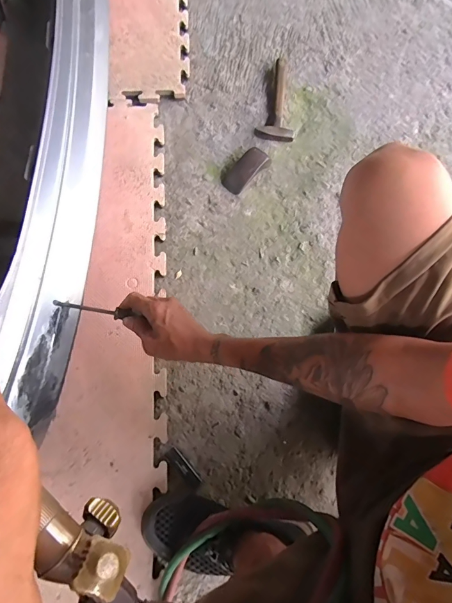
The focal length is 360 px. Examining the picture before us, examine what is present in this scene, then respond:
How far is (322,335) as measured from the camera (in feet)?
1.275

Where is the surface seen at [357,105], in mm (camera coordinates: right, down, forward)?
(320, -475, 878)

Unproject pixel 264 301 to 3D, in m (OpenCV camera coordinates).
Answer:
(0.079, -0.001, 0.735)

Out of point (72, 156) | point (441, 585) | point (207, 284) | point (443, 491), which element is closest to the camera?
point (441, 585)

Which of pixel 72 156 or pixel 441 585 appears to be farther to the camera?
pixel 72 156

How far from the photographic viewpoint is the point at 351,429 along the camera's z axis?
449 mm

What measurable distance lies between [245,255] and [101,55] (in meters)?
0.465

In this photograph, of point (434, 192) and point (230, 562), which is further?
point (230, 562)

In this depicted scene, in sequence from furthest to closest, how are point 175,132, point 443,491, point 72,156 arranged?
point 175,132 → point 72,156 → point 443,491

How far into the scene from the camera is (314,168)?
2.720 feet

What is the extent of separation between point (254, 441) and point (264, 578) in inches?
11.41

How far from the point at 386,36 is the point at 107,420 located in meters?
1.145

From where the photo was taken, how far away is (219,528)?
1.764 feet

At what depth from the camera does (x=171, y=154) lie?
0.834m

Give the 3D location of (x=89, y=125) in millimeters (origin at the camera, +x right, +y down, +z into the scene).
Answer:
(-229, -295, 606)

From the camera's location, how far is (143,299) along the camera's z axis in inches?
19.58

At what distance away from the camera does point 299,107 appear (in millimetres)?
882

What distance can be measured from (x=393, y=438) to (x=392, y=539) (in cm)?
10.6

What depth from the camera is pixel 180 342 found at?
46.4 cm

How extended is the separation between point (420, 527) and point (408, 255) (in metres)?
0.235

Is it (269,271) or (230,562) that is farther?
(269,271)

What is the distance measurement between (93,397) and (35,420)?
0.627ft

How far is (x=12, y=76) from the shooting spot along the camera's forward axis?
0.846 meters
